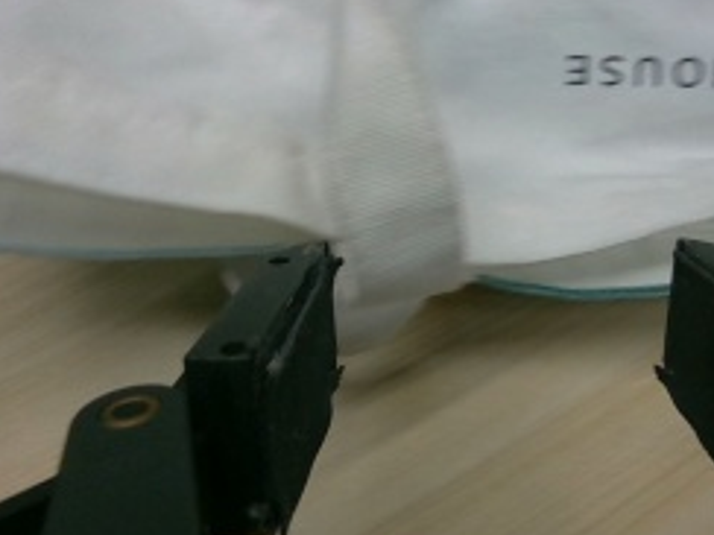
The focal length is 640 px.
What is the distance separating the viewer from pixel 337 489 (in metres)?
0.165

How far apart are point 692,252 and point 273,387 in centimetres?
6.2

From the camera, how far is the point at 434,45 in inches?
7.04

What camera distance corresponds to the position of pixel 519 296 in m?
0.177

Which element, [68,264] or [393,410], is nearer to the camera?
[393,410]

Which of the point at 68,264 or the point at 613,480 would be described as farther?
the point at 68,264

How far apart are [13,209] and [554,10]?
145 millimetres

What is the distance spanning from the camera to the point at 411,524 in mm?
159

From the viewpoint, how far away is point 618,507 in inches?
6.10

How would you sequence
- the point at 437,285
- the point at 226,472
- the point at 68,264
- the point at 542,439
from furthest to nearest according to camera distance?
the point at 68,264 > the point at 542,439 > the point at 437,285 > the point at 226,472

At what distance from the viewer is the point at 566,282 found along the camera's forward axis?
16.0cm

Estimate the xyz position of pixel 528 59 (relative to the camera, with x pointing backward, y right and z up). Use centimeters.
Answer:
(-17.5, 4.9, 6.0)

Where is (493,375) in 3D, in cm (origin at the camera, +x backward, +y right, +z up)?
(-17.0, 3.7, -2.9)

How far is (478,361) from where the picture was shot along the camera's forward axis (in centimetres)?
17.2

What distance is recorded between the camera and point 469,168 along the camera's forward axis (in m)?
0.173

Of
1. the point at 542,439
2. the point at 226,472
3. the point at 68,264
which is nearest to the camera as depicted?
the point at 226,472

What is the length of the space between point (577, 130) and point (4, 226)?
0.460ft

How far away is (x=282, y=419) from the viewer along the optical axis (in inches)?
3.01

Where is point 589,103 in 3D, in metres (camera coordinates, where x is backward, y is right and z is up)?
(-0.172, 0.067, 0.047)

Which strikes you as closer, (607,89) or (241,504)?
(241,504)

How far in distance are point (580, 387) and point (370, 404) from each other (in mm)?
57

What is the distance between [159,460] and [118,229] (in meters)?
0.089

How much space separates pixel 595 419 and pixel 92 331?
0.456 ft
